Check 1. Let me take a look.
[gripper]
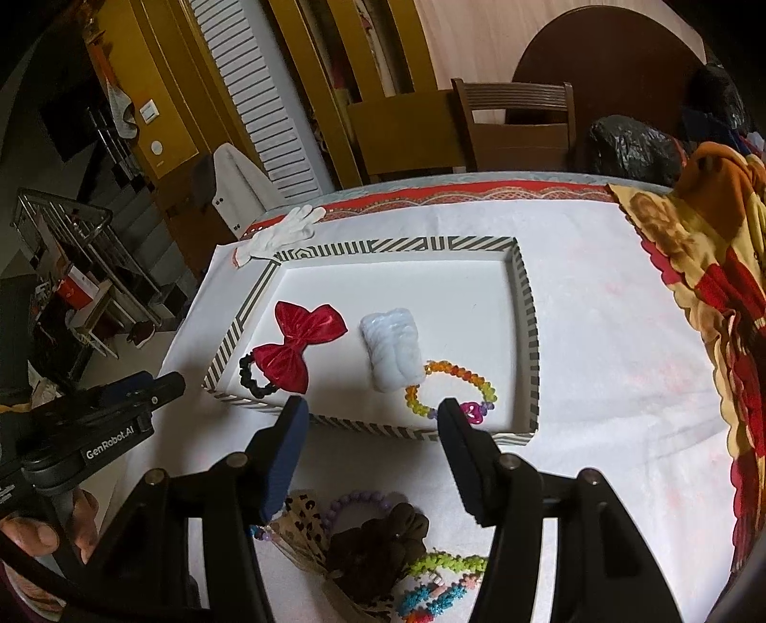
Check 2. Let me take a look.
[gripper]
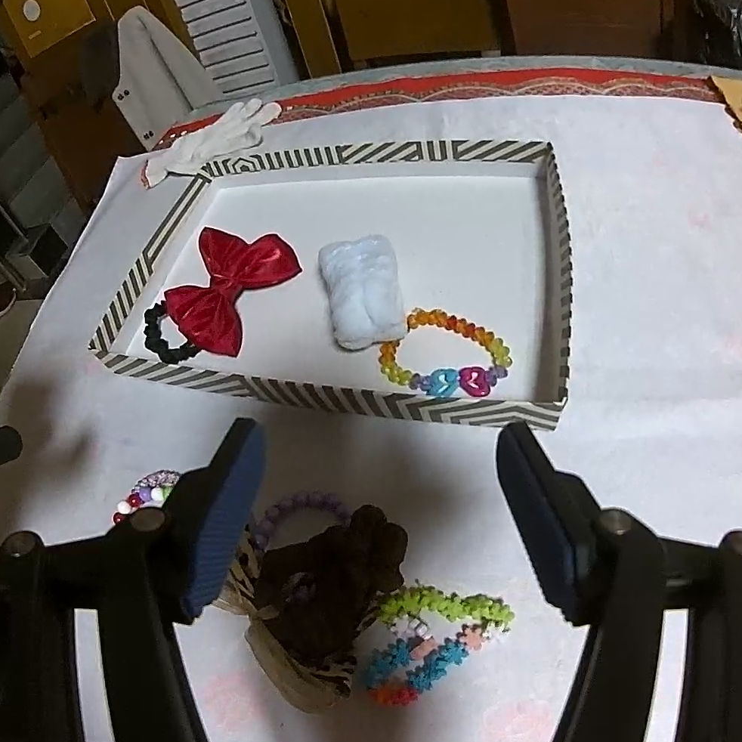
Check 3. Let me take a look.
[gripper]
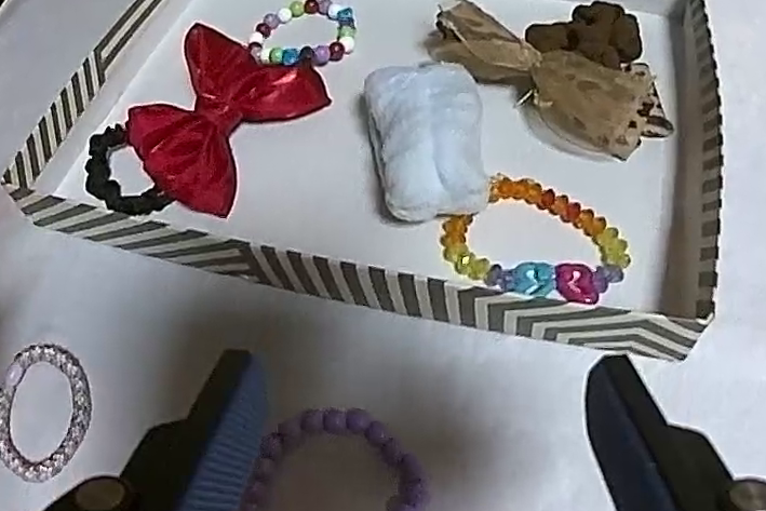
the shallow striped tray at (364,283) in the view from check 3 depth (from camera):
251 millimeters
